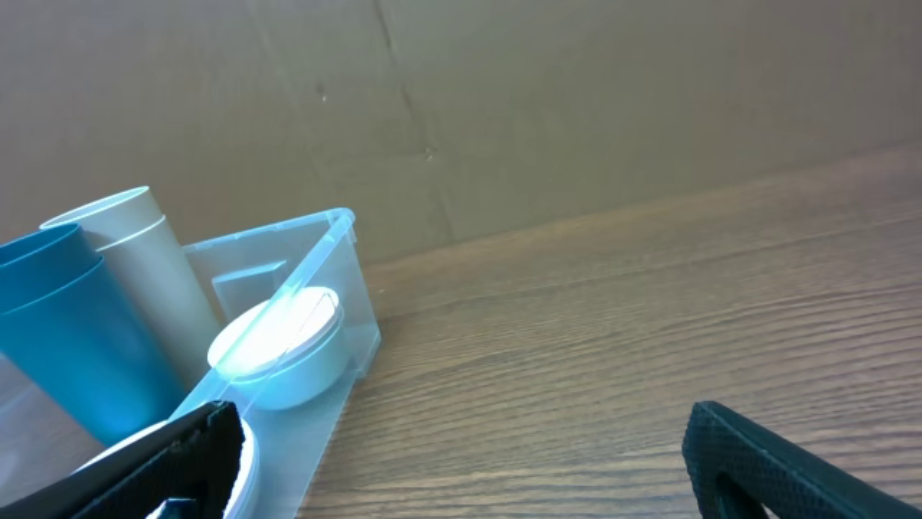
Left or right: where is the blue cup located at (75,336) relative to the jaws?

Looks like left.

What forward distance along the gripper's axis separates the fingertips from the blue cup located at (75,336)? No need to be exact.

22 cm from the fingertips.

